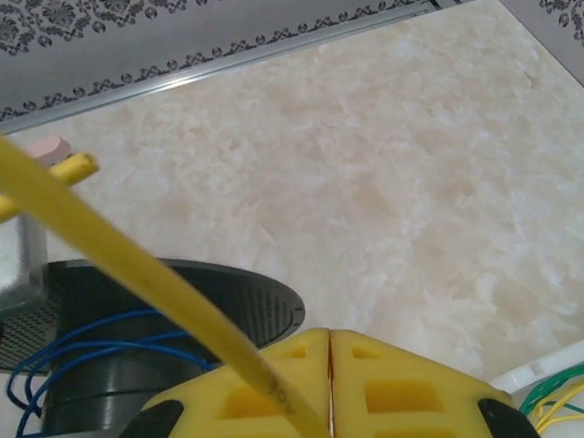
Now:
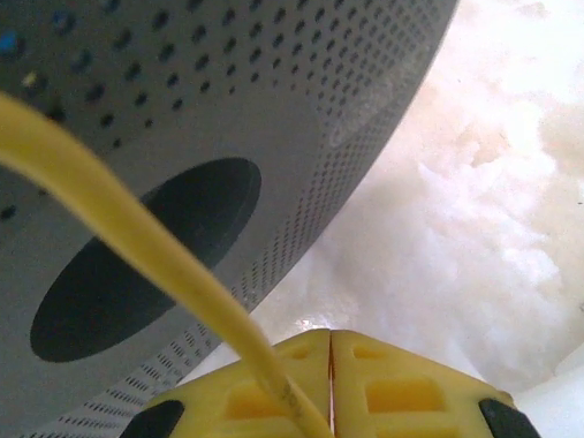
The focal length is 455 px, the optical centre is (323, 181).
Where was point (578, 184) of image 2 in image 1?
[506, 324]
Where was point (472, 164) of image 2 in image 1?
[452, 297]
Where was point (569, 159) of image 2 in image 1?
[505, 310]
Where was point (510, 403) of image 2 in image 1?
on the gripper
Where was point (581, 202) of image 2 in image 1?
[505, 334]
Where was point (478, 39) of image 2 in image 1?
[473, 232]
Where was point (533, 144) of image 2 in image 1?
[488, 296]
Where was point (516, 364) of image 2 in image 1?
hidden
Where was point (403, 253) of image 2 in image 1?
[404, 332]
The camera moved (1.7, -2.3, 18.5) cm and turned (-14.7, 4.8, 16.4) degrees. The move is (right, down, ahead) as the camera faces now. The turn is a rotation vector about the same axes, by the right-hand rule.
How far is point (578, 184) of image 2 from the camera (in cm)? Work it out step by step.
In image 1: (506, 324)
Lens distortion: small
With the camera's turn undone = (506, 324) rotated by (14.7, -4.8, -16.4) degrees = (473, 154)
Shift in x = 473 - 578 = -105 px
Pixels from centre = 473 - 323 = 150 px
Depth = (focal length × move right - pixels from centre × move ahead) / shift = (455 × 1.7 - 150 × 18.5) / (-105) = (773.5 - 2775) / (-105) = -2001.5 / (-105) = 19.1 cm
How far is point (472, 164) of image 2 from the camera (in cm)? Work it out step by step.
In image 1: (452, 297)
Lens distortion: small
With the camera's turn undone = (452, 297) rotated by (14.7, -4.8, -16.4) degrees = (420, 144)
Shift in x = 420 - 472 = -52 px
Pixels from centre = 420 - 323 = 97 px
Depth = (focal length × move right - pixels from centre × move ahead) / shift = (455 × 1.7 - 97 × 18.5) / (-52) = (773.5 - 1794.5) / (-52) = -1021 / (-52) = 19.6 cm
